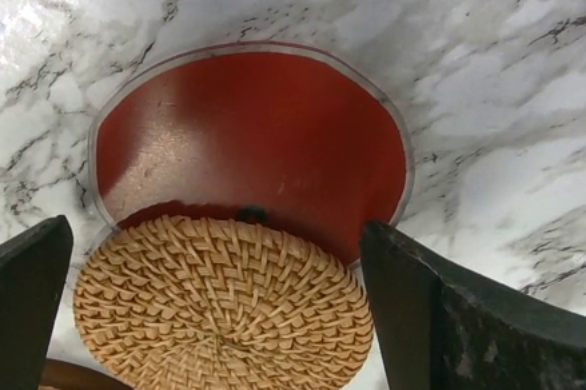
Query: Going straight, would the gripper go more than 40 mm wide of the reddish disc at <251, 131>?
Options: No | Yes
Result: No
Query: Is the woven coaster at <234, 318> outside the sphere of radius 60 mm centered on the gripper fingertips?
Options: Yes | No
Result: No
